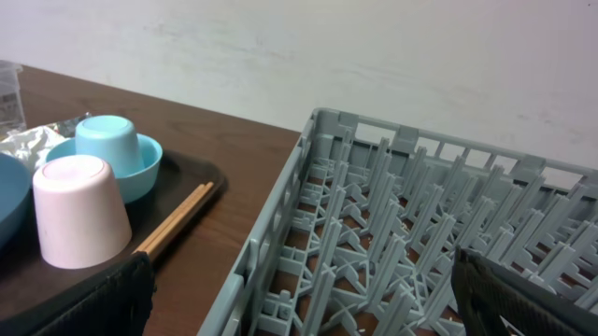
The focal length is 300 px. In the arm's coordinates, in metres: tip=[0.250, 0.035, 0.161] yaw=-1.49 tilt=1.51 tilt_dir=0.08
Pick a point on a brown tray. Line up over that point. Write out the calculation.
Brown tray: pixel (32, 280)
Spot straight below the gripper: below the picture
Gap right in the picture ≈ -0.204 m
Gap up in the picture ≈ 0.109 m
Picture right, in the arm's axes = (cos(yaw), sin(yaw)) = (cos(-1.49), sin(-1.49)) = (0.081, -0.997)
Picture up, in the arm's axes = (-sin(yaw), cos(yaw)) = (0.997, 0.081)
Move = gap right * picture right + gap up * picture up = -0.204 * (0.081, -0.997) + 0.109 * (0.997, 0.081) = (0.092, 0.212) m
New position = tip + move = (0.250, 0.035) + (0.092, 0.212) = (0.342, 0.247) m
Distance to move = sqrt(0.092^2 + 0.212^2) = 0.231 m
Lined up to begin with (within 0.02 m)? 0.231 >= 0.02, so no
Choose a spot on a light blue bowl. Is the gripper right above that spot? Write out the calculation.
Light blue bowl: pixel (135, 183)
Spot straight below the gripper: below the picture
Gap right in the picture ≈ -0.166 m
Gap up in the picture ≈ 0.219 m
Picture right, in the arm's axes = (cos(yaw), sin(yaw)) = (cos(-1.49), sin(-1.49)) = (0.081, -0.997)
Picture up, in the arm's axes = (-sin(yaw), cos(yaw)) = (0.997, 0.081)
Move = gap right * picture right + gap up * picture up = -0.166 * (0.081, -0.997) + 0.219 * (0.997, 0.081) = (0.205, 0.183) m
New position = tip + move = (0.250, 0.035) + (0.205, 0.183) = (0.455, 0.218) m
Distance to move = sqrt(0.205^2 + 0.183^2) = 0.275 m
Lined up (within 0.02 m)? 0.275 >= 0.02, so no
